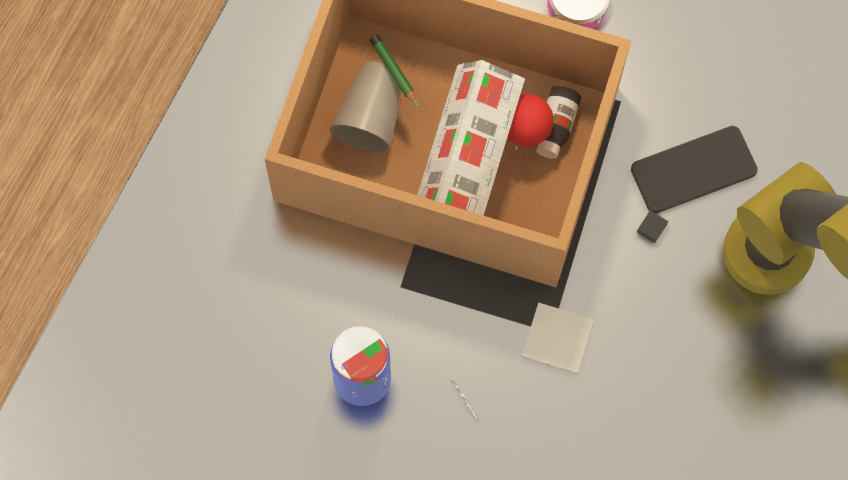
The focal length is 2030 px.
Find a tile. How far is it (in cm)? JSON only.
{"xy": [557, 338], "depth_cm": 268.4}
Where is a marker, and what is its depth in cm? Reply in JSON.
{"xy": [393, 68], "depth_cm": 270.3}
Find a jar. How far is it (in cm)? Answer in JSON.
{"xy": [361, 366], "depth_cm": 252.9}
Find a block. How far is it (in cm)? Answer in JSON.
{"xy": [652, 226], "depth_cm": 272.0}
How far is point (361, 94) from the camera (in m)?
2.702
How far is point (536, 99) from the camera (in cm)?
268.4
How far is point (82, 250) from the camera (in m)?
3.661
